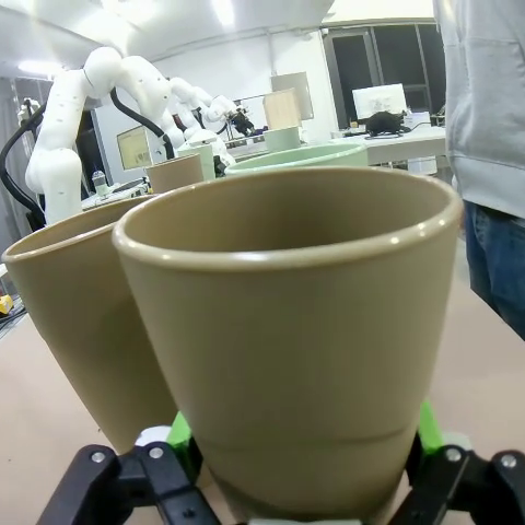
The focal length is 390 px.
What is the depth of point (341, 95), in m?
5.899
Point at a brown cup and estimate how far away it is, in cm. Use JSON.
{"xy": [182, 172], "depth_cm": 55.1}
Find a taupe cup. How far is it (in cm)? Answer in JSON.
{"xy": [291, 289], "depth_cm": 5.7}
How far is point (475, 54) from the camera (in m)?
0.467
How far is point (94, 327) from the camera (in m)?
0.151
